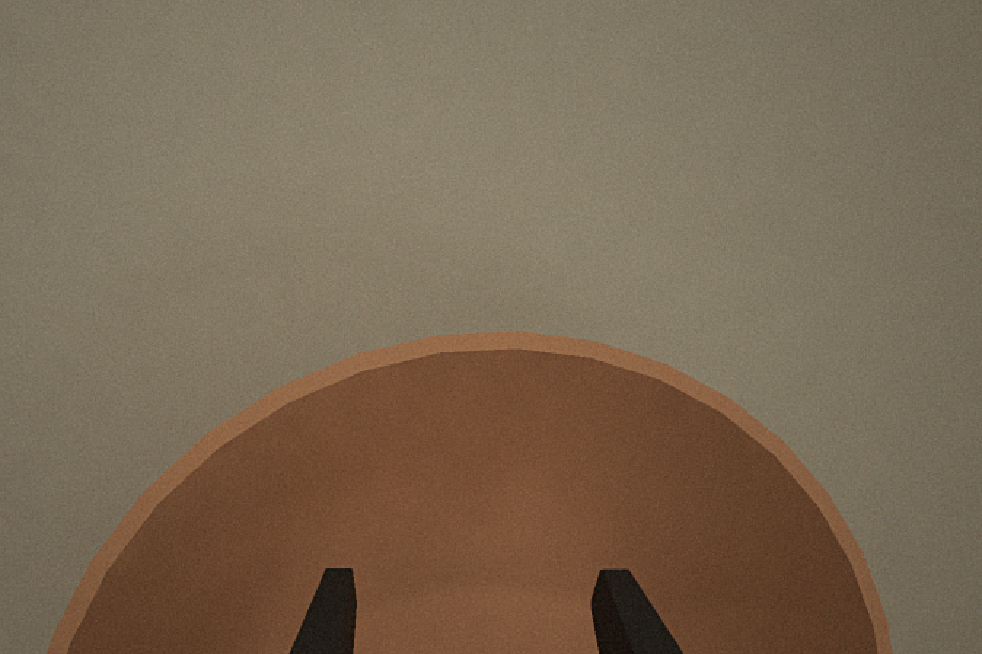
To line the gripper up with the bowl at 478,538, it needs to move 0.3 cm right.
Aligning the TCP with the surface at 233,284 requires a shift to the left.
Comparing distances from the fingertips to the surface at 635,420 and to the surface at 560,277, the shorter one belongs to the surface at 635,420.
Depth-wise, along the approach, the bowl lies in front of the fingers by 2.1 cm.
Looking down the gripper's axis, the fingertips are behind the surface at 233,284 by 5.3 cm.
